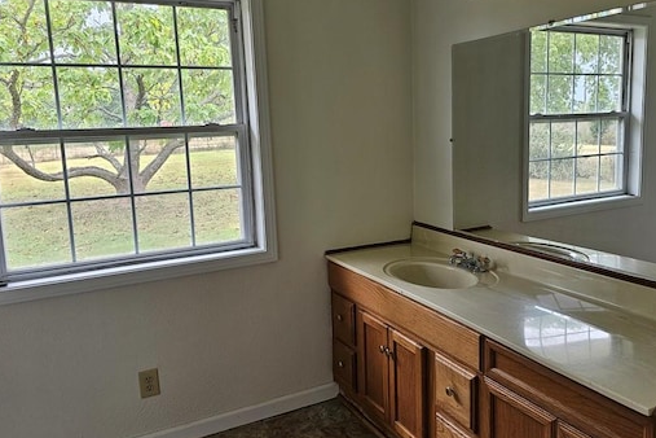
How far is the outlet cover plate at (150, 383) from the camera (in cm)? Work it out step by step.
Edges: (149, 369), (149, 398)
Physical size: about 13.1 cm
Apparent size = 398 - 369 = 29 px
Focal length: about 530 px
Distance = focal length * physical size / apparent size = 530 * 13.1 / 29 = 239.4 cm
